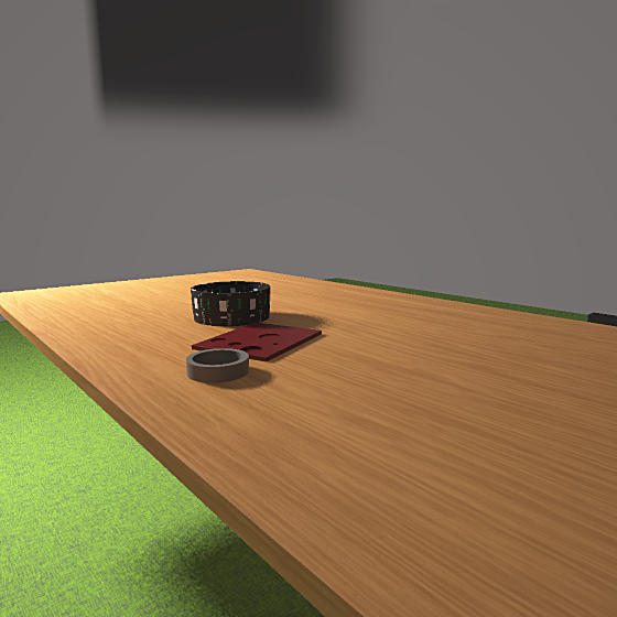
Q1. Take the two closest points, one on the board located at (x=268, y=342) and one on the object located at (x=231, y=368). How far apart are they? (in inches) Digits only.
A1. 1.2

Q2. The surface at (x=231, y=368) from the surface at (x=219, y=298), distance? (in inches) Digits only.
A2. 13.5

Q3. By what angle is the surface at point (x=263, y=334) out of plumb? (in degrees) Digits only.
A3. 87

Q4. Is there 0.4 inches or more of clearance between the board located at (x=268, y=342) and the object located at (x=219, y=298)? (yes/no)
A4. Yes

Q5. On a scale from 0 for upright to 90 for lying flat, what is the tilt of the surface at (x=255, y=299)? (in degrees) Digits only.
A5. 2

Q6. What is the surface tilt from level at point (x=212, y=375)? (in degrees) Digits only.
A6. 90

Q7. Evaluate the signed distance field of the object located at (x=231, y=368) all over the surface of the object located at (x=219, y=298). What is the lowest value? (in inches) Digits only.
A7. 9.8

